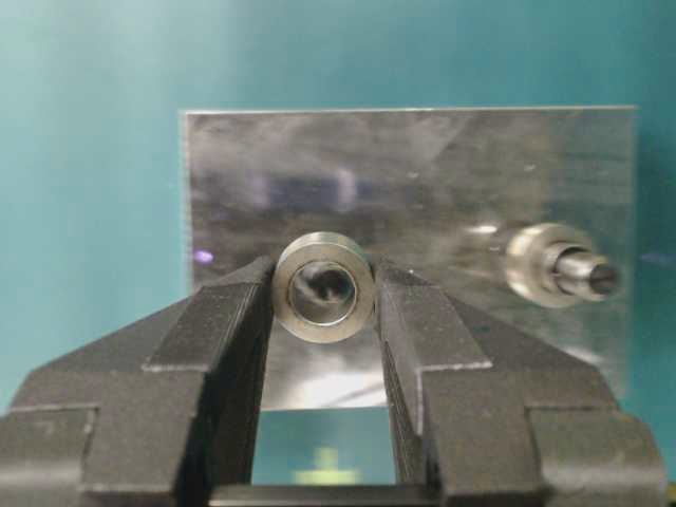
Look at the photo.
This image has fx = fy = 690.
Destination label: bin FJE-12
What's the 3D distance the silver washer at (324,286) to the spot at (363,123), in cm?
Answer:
The distance is about 7.3 centimetres.
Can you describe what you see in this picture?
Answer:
Two dark gripper fingers are on either side of a silver metal ring, above a shiny rectangular metal plate with a stepped metal peg on its right side, all against a teal surface.
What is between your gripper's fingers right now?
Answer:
A silver metal ring with a round hole through it is between my fingers.
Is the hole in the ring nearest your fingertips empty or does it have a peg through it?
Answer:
The hole is empty, with no peg through it.
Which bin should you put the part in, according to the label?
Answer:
Bin FJE-12
